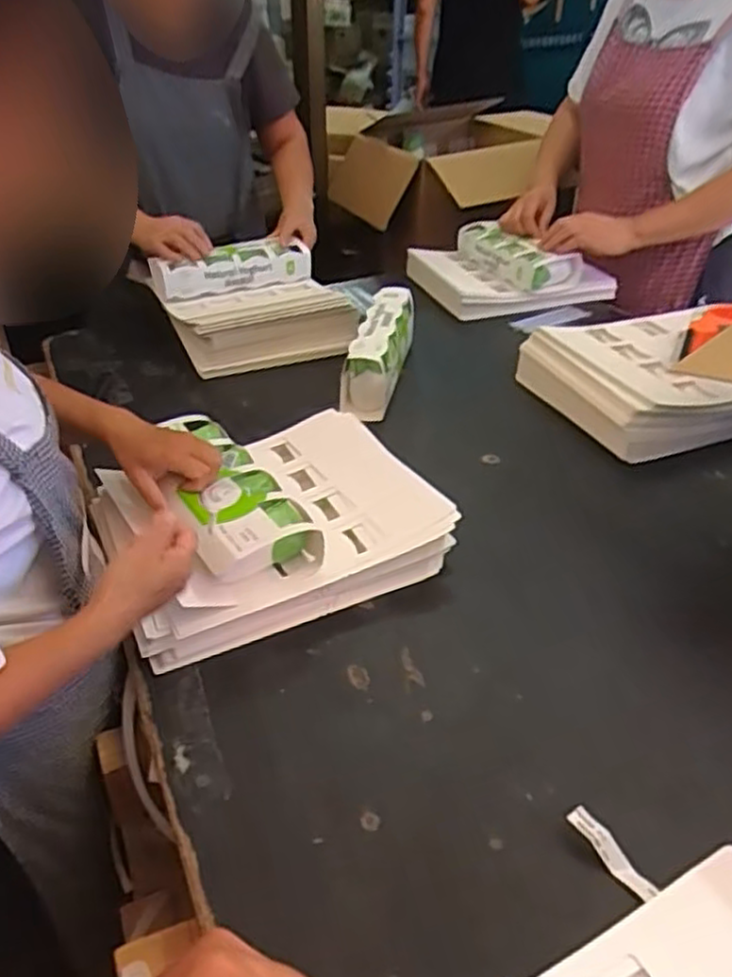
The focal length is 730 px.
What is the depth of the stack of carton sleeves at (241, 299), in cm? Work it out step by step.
Opposite edges: (173, 328), (348, 295)
Actual size ≈ 31.6 cm
Size in pixels = √((348 − 173)² + (328 − 295)²) = 178 px
Distance from the camera = focal length × actual size / size in pixels = 730 × 31.6 / 178 = 129.6 cm
